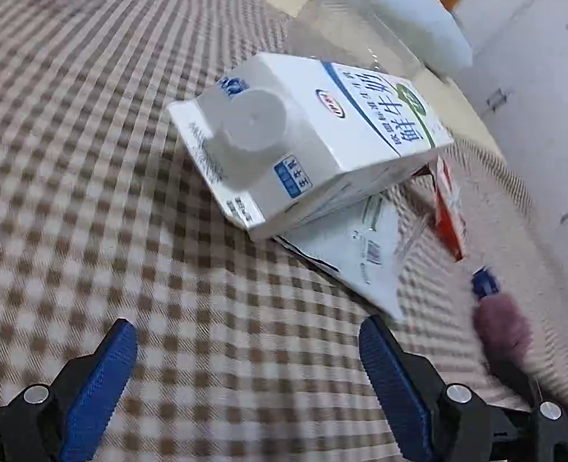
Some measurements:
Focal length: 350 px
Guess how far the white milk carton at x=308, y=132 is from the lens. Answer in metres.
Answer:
0.12
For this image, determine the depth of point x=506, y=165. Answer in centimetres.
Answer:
82
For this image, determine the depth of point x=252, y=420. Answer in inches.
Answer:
5
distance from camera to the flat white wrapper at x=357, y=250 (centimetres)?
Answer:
21
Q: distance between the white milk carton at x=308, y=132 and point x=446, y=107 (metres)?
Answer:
0.92
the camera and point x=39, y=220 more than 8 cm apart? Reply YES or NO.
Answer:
YES.
